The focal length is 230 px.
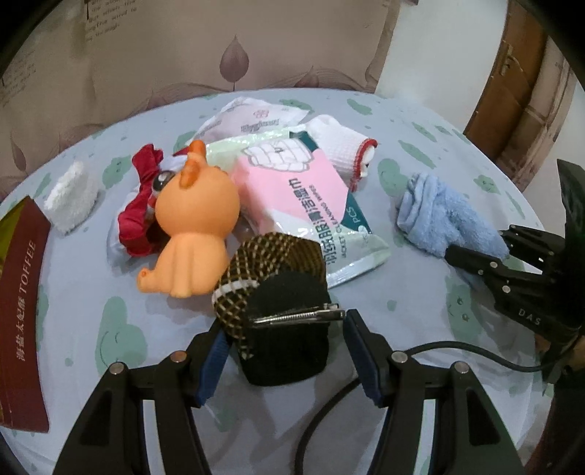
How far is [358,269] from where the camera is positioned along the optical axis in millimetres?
137

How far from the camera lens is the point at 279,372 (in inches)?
4.01

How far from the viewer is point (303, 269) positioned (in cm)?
10.4

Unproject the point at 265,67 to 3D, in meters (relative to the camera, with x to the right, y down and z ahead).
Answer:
(-0.043, -0.335, 0.303)

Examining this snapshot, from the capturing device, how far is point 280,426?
0.303 ft

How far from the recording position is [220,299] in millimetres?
95

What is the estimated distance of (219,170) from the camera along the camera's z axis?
0.109m

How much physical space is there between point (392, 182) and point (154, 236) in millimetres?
221

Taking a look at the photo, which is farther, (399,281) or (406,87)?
(406,87)

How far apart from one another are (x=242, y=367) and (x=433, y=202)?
18.1 cm

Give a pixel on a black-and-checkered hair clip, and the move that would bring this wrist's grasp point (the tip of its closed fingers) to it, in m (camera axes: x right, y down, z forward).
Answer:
[271, 292], offset (-0.008, -0.017, -0.034)

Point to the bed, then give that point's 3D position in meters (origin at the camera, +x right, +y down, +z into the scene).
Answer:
(421, 154), at (0.195, -0.145, 0.267)

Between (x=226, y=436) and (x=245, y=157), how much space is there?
0.549ft

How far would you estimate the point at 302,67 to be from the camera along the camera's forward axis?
31.6cm

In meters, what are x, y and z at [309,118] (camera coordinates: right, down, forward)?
(0.030, -0.191, 0.280)

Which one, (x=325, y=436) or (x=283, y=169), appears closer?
(x=325, y=436)

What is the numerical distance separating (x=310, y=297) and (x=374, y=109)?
1.350 feet

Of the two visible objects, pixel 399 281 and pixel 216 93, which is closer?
pixel 399 281

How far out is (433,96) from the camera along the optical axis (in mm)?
445
